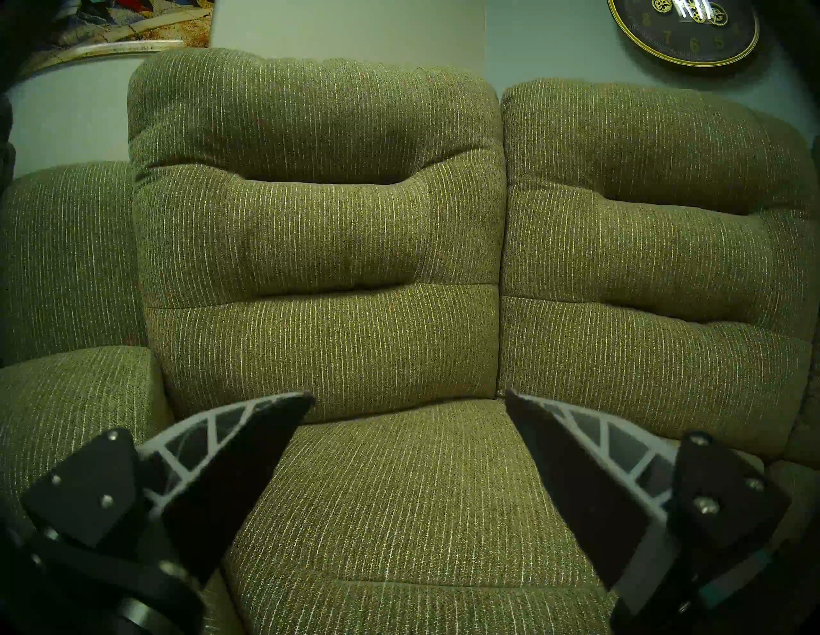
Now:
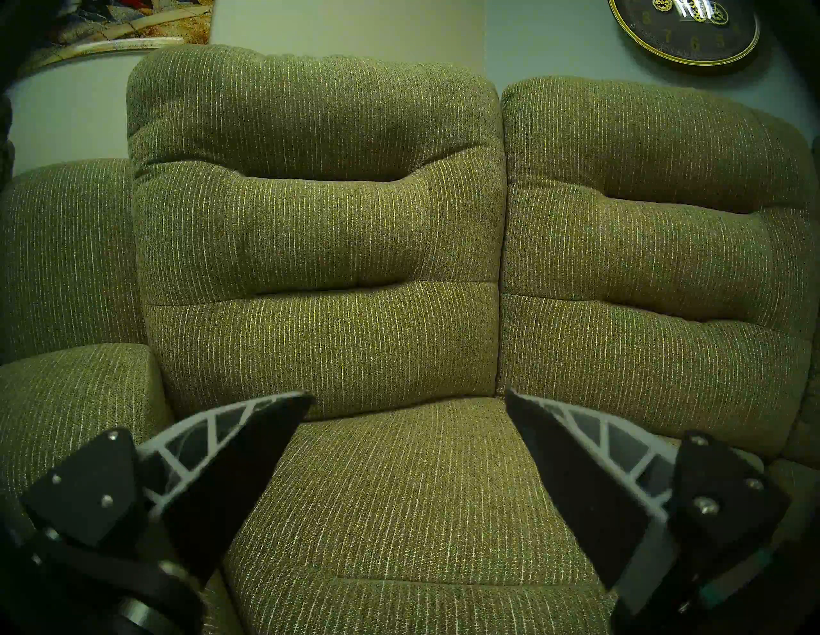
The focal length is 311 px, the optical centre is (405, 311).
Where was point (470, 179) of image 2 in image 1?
[470, 181]
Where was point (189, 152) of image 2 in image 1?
[190, 155]
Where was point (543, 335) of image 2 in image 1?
[543, 337]
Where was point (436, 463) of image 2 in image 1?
[436, 466]
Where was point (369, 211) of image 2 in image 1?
[369, 214]
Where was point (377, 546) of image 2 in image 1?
[378, 549]
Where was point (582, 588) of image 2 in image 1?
[582, 590]
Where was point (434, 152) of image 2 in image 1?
[434, 155]
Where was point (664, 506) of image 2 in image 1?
on the gripper
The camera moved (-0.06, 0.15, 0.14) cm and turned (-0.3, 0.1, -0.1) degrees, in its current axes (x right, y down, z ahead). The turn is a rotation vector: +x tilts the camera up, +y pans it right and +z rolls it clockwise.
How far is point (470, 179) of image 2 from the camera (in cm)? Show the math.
Same point in image 1: (470, 181)
Lens distortion: small
Corrected for the turn = (470, 181) rotated by (0.3, -0.1, 0.1) degrees = (470, 179)
Disparity in x = 470 - 470 = 0 px, too small to triangulate
Depth by eye ~ 54.0 cm
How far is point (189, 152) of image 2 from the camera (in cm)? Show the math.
Same point in image 1: (190, 155)
Lens distortion: too large to triangulate
Depth by eye ~ 43.3 cm
